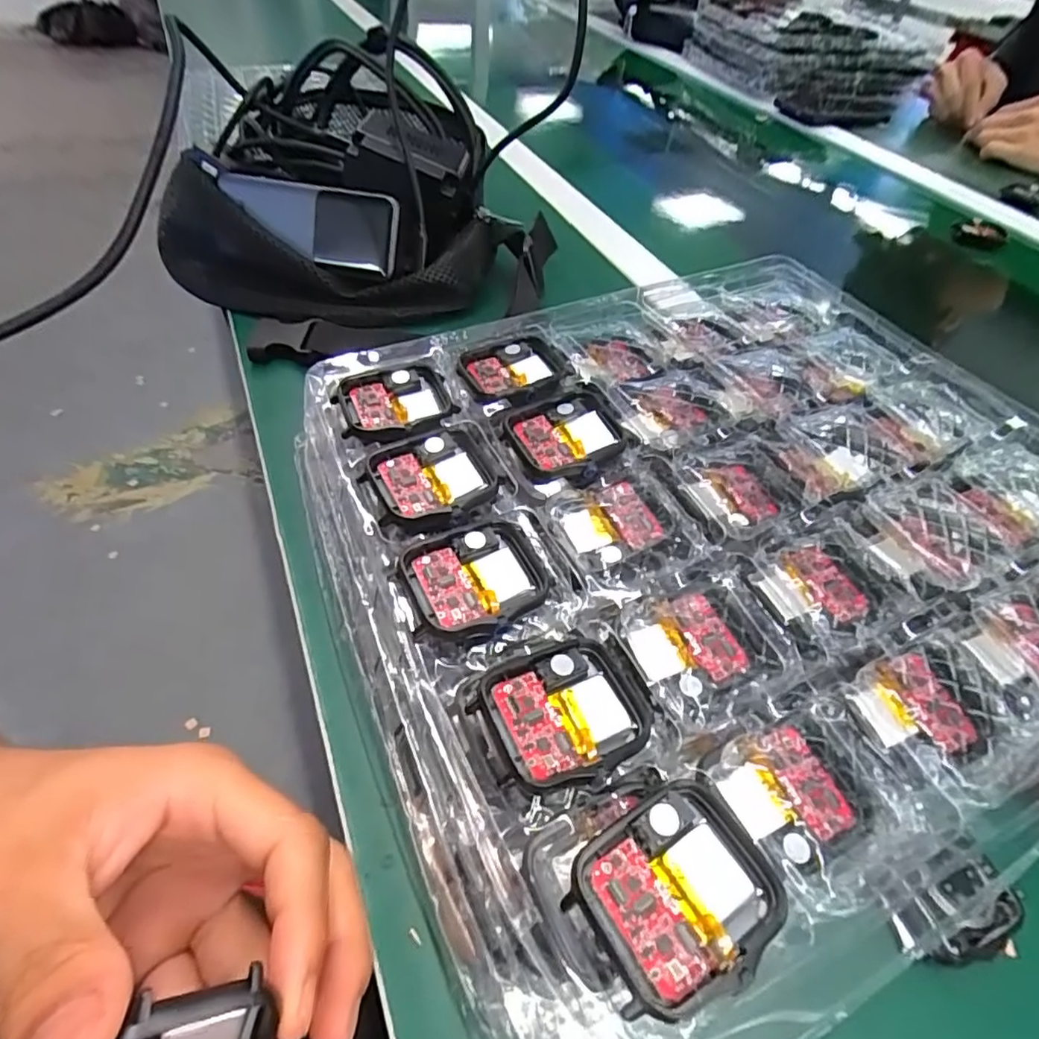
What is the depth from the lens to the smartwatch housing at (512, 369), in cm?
26.2
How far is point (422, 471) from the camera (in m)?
0.212
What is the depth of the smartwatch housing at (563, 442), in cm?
23.5
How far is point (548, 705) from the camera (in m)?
0.162
